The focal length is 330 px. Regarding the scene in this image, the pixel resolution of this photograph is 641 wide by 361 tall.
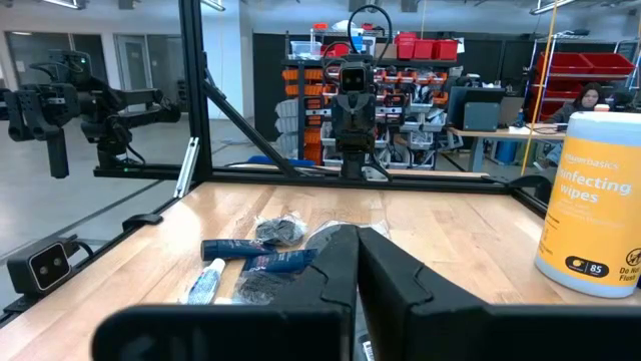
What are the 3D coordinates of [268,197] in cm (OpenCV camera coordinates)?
(-11.3, 3.1, 69.7)

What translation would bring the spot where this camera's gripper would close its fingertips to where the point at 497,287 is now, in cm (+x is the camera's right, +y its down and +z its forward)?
(21.6, 11.7, 30.6)

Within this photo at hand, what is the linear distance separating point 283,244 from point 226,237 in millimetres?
97

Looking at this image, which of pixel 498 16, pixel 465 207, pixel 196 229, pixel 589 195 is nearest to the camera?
pixel 589 195

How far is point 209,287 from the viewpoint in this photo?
37.7 centimetres

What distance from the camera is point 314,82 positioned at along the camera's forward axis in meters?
2.27

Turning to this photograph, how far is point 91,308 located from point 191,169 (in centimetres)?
41.4

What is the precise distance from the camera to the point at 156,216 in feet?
1.91

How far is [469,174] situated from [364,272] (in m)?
0.83

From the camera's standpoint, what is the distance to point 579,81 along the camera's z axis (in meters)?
3.03

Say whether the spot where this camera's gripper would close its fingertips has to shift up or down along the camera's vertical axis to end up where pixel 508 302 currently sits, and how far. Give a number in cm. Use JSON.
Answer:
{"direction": "down", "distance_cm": 12.6}

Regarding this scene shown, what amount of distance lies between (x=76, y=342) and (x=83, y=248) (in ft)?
0.61

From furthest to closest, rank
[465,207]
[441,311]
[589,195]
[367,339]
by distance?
[465,207], [589,195], [367,339], [441,311]

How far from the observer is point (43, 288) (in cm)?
37.6

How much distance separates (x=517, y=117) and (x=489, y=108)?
1.001 feet

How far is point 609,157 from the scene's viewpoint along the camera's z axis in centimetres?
35.8

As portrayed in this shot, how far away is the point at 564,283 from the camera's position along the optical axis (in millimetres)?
414

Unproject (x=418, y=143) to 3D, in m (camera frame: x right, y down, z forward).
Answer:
(0.669, -0.266, 2.239)

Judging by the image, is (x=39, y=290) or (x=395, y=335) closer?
(x=395, y=335)

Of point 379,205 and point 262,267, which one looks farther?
point 379,205

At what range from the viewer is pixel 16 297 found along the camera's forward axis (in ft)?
1.25

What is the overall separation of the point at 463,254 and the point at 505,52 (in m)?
3.90

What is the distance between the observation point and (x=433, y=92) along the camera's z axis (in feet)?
7.15

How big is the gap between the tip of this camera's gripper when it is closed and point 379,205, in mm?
566

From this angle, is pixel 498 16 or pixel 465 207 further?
pixel 498 16

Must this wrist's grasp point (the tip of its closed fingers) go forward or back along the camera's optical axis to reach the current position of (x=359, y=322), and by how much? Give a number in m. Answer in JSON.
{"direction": "forward", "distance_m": 0.244}

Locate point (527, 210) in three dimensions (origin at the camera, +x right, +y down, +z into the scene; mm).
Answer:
(416, 56, 649)
